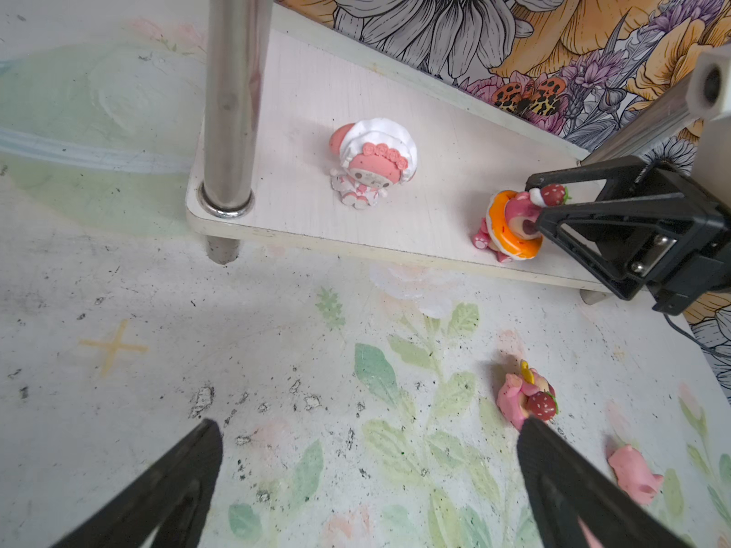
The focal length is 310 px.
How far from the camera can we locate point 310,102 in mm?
252

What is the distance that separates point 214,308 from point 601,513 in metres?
0.22

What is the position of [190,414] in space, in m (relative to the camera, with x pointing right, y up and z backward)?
(-0.106, -0.079, -0.192)

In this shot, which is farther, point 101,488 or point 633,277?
point 633,277

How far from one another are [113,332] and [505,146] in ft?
1.33

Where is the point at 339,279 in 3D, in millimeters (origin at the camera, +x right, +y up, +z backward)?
(-23, -4, -272)

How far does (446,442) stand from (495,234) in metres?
0.16

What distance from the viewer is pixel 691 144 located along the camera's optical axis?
60.9cm

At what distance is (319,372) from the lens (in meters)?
0.23

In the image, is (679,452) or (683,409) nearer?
(679,452)

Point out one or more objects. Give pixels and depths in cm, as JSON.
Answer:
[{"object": "yellow cross", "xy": [113, 345], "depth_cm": 19.0}]

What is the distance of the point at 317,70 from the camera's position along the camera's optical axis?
27.3cm

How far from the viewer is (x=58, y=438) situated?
6.53 inches

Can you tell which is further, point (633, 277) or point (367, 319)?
point (367, 319)

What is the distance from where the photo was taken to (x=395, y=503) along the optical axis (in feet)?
0.72

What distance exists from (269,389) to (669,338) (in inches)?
23.75

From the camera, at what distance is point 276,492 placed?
0.20 m

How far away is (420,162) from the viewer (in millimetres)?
282
